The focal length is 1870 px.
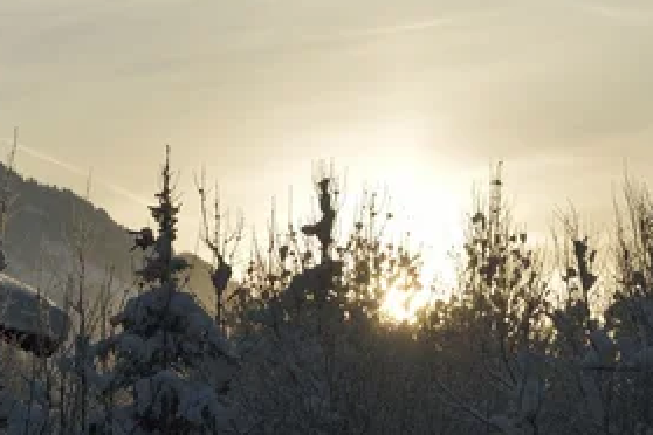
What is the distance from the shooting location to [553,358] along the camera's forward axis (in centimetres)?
2268

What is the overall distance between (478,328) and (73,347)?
7.84 m

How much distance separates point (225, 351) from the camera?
24.3 metres

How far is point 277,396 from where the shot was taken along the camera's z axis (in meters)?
25.6

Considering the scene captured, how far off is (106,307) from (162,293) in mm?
2213

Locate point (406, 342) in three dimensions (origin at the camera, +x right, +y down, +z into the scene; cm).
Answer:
(124, 195, 2910)

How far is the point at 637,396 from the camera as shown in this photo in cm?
2108

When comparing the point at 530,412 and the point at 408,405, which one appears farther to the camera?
the point at 408,405

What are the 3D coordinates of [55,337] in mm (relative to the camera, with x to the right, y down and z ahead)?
(-3337, 1484, 23318)

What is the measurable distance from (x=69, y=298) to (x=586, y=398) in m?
5.86

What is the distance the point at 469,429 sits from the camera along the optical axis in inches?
1045

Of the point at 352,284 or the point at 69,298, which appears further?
the point at 352,284

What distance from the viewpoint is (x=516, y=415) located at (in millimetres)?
20813

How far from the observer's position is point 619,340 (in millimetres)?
20996

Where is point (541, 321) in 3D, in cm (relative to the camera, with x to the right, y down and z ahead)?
(303, 147, 2621)

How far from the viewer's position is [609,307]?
22.0 metres

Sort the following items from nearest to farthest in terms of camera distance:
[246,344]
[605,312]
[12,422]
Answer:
[12,422], [605,312], [246,344]

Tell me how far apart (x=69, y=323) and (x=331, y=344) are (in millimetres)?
5338

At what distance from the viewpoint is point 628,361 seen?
803 inches

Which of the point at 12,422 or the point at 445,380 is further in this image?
the point at 445,380

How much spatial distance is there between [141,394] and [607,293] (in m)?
6.13

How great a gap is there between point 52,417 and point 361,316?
8.56 meters

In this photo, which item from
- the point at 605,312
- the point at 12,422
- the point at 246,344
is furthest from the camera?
the point at 246,344
